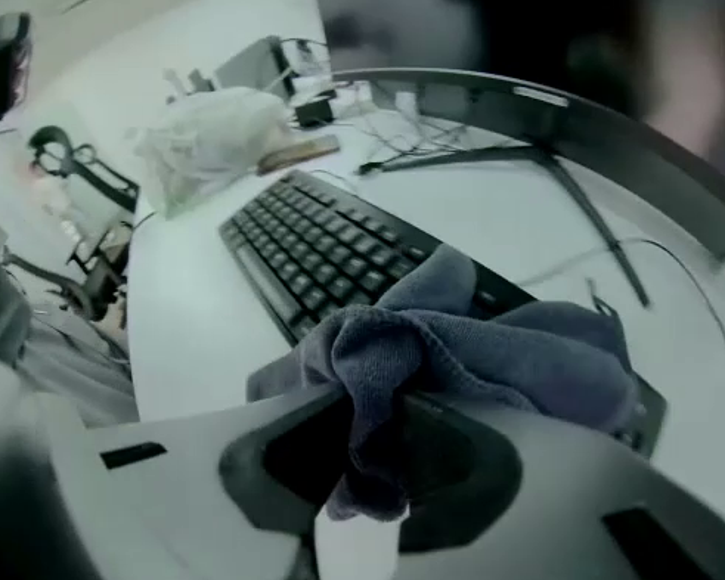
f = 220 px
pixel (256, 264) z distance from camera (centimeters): 19.6
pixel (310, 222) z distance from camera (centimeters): 20.5
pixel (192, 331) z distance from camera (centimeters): 19.2
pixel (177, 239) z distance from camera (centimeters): 28.8
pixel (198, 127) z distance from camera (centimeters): 27.4
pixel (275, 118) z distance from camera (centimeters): 33.7
